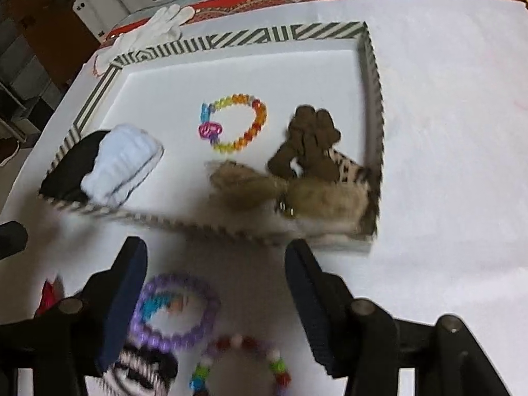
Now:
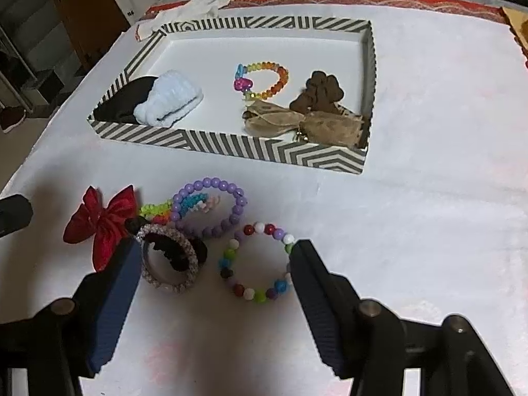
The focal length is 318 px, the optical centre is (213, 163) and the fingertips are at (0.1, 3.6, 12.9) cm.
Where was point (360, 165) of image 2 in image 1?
[368, 248]
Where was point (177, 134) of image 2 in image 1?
[131, 216]
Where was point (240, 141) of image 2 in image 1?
[207, 225]
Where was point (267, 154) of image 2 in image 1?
[242, 242]
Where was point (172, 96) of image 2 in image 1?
[121, 162]
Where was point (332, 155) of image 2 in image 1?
[327, 247]
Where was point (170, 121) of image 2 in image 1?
[125, 192]
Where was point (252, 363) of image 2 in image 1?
out of view
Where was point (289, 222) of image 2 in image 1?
[275, 332]
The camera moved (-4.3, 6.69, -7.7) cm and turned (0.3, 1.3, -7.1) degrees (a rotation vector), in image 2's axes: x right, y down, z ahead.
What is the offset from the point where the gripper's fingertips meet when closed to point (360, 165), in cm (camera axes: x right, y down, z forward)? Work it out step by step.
Same point in image 1: (368, 248)
Lens distortion: too large to triangulate
Estimated depth ~ 25.9 cm
Right of the camera ~ 13.0 cm
Down from the camera ~ 0.2 cm
Offset = (right, down, depth) - fingertips = (13.0, 0.2, 25.9) - (0.1, 3.6, 12.9) = (12.9, -3.4, 13.0) cm
Between the fingers? no
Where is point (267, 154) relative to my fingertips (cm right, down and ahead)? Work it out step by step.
Same point in image 1: (242, 242)
Lens distortion: small
Corrected for the turn = (242, 242) rotated by (-0.3, -1.3, 7.1) degrees = (225, 246)
Shift in y = 246 - 154 = 92 px
Pixels from centre = 246 - 163 = 83 px
Depth = (focal length * move down - pixels from centre * move ahead) / shift = (318 * 6.69 - 83 * (-7.7)) / 92 = (2127.42 - (-639.1)) / 92 = 2766.52 / 92 = 30.1 cm
Right of the camera = (x - centre x) * depth / focal length = (267 - 213) * 30.1 / 318 = 5.1 cm
Down from the camera = (y - centre y) * depth / focal length = (154 - 163) * 30.1 / 318 = -0.9 cm
Offset = (right, down, depth) - fingertips = (5.1, -0.9, 30.1) - (0.1, 3.6, 12.9) = (5.0, -4.5, 17.2) cm
Between the fingers? no
